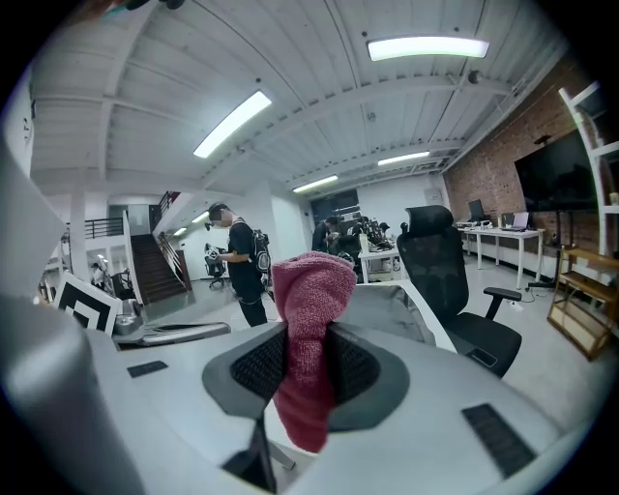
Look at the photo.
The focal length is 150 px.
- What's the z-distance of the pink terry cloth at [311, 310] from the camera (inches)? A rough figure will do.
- Estimated at 3in.
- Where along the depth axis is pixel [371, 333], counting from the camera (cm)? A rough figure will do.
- 8cm from the camera.
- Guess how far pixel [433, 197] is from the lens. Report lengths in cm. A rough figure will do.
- Pixel [433, 197] sits about 364cm away.
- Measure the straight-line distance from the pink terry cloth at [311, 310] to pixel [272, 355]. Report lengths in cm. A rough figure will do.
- Around 4cm, point to point.
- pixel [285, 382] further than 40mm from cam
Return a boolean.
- True
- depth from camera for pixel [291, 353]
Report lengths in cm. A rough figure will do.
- Close to 9cm.
